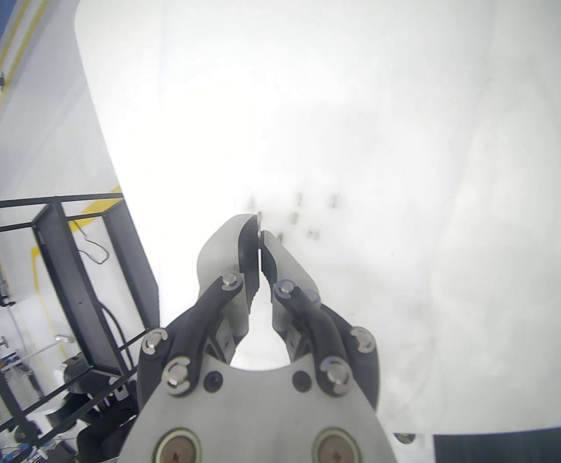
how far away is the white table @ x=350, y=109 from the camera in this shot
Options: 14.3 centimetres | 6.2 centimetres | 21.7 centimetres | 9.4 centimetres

14.3 centimetres

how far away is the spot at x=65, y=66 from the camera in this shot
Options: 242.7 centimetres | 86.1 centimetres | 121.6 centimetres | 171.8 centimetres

121.6 centimetres

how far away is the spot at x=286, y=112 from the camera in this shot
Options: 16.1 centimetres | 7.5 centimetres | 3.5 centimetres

16.1 centimetres

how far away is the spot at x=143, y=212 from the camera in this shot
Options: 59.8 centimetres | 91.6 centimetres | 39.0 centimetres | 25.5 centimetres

25.5 centimetres

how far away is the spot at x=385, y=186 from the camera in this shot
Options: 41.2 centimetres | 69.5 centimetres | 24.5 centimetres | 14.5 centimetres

14.5 centimetres

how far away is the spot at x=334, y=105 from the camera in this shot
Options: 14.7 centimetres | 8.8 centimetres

14.7 centimetres

